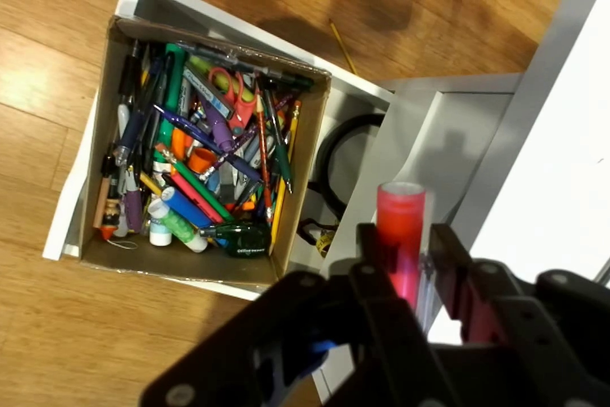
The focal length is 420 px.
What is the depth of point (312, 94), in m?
0.445
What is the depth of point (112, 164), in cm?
40.6
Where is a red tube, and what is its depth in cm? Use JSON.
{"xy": [402, 194], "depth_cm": 15.6}
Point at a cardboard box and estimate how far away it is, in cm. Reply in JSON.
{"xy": [173, 261], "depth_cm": 45.5}
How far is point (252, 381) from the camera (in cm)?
8.6
